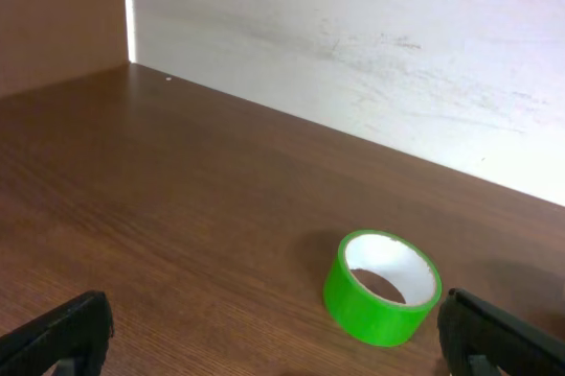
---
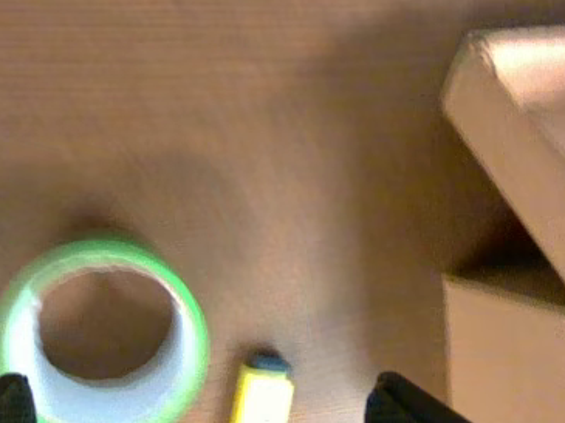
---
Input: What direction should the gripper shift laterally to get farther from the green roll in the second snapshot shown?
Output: Right.
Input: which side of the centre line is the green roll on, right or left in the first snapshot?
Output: Right.
